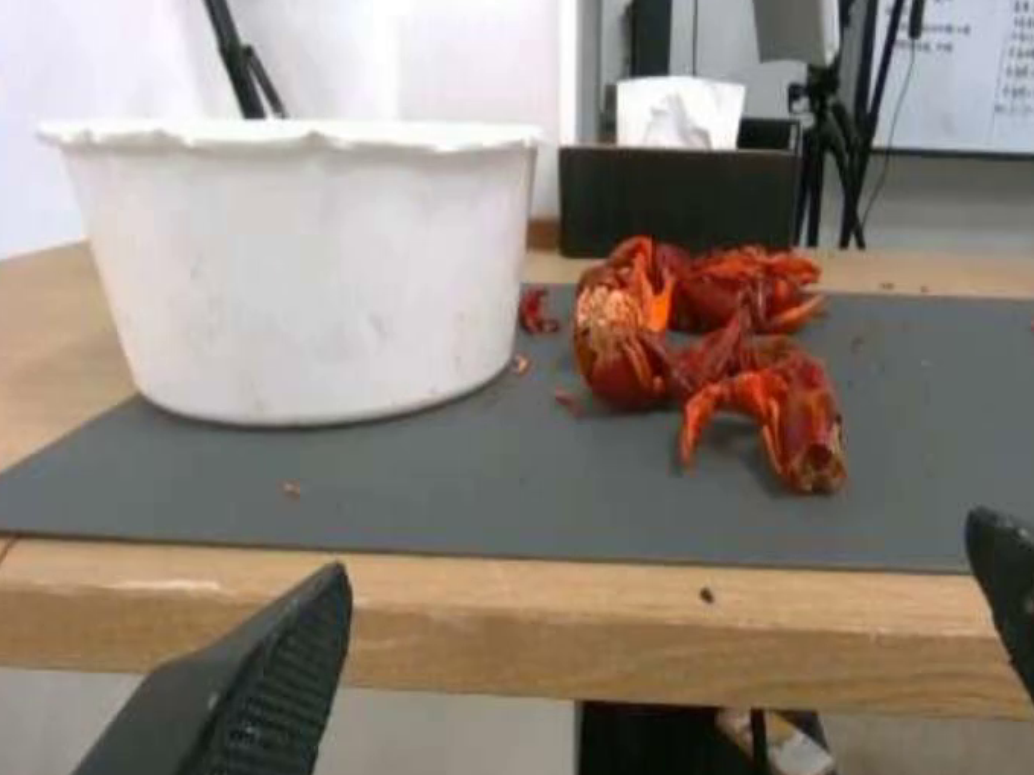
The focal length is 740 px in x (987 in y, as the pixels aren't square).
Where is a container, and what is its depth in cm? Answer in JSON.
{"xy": [305, 271], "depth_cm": 28.6}
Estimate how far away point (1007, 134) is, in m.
2.475
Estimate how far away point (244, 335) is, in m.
0.295
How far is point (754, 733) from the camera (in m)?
1.244
